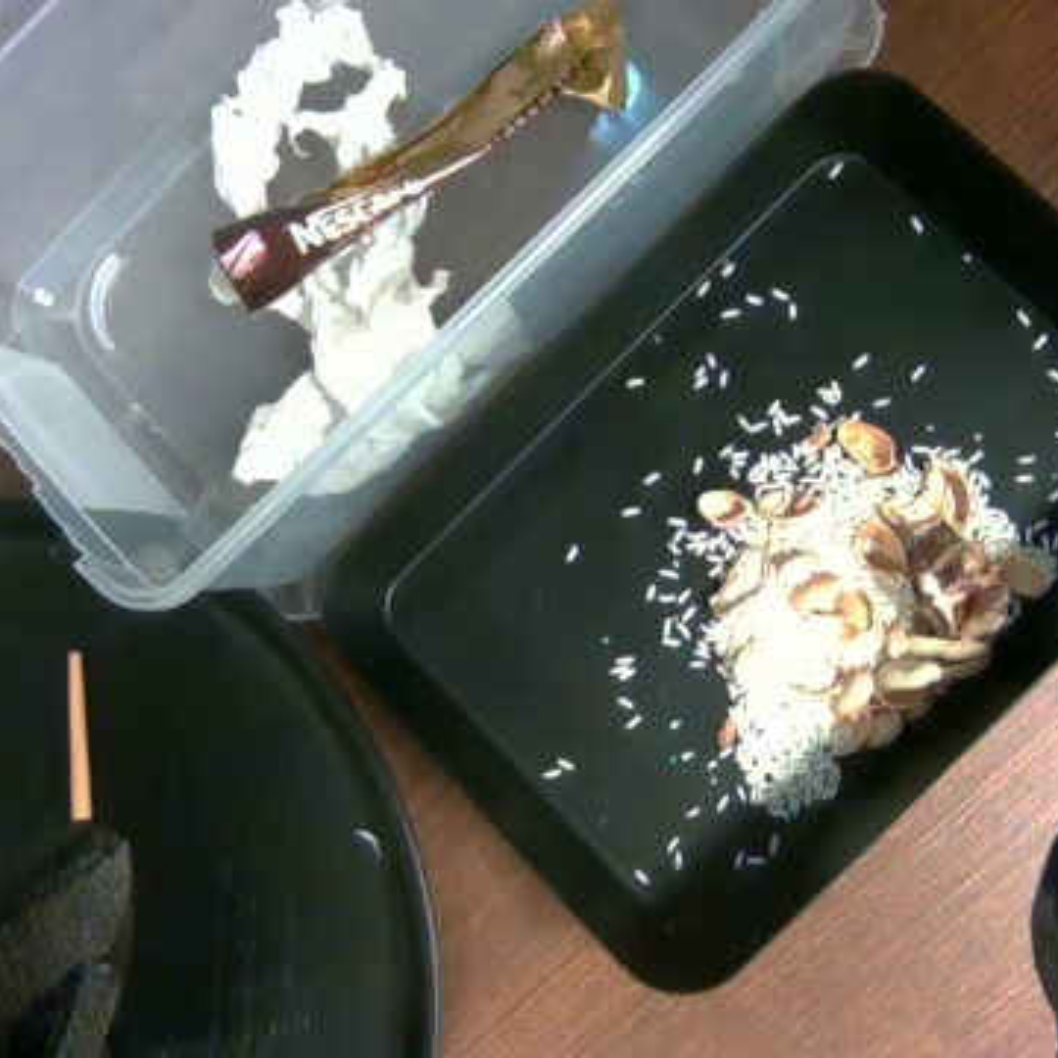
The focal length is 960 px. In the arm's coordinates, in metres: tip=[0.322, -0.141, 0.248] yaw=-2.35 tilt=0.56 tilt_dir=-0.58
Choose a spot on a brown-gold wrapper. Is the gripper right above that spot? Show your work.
Brown-gold wrapper: pixel (427, 163)
Going straight down, the gripper lands at: (665, 705)
Error right in the picture ≈ -0.084 m
Error up in the picture ≈ 0.195 m
Picture right, in the arm's axes = (cos(yaw), sin(yaw)) = (cos(-2.35), sin(-2.35)) = (-0.703, -0.711)
Picture up, in the arm's axes = (-sin(yaw), cos(yaw)) = (0.711, -0.703)
Move = error right · picture right + error up · picture up = -0.084 · (-0.703, -0.711) + 0.195 · (0.711, -0.703) = (0.198, -0.077) m
Goal = tip + move = (0.322, -0.141) + (0.198, -0.077) = (0.520, -0.218) m
Length of the move = √(0.198² + (-0.077)²) = 0.212 m
Lined up (within 0.02 m)? 0.212 ≥ 0.02, so no
